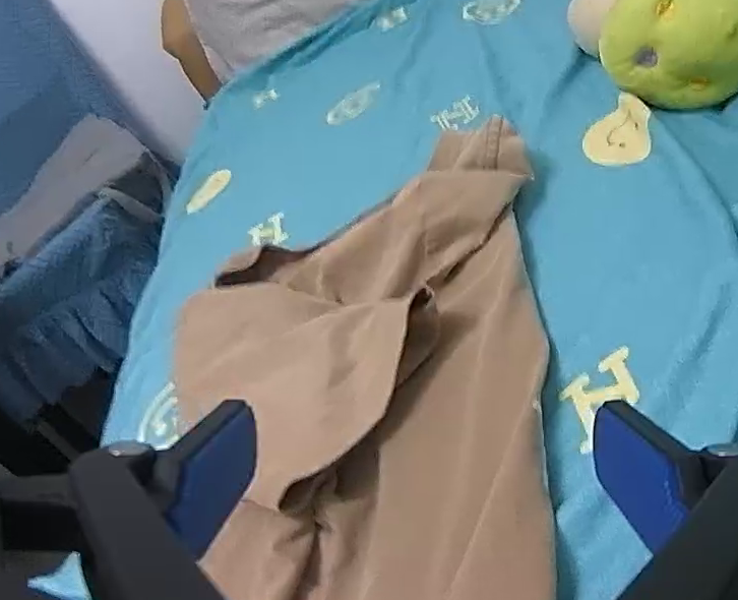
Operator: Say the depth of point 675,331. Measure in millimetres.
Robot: 348mm, roughly.
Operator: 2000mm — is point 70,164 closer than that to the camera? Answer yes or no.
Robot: yes
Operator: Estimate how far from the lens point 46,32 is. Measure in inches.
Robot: Estimated at 48.5in.
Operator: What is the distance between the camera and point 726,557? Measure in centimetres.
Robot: It's about 6.8cm away.
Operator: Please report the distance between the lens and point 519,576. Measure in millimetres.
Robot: It's roughly 281mm from the lens.
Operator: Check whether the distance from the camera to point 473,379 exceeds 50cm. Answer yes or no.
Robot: no
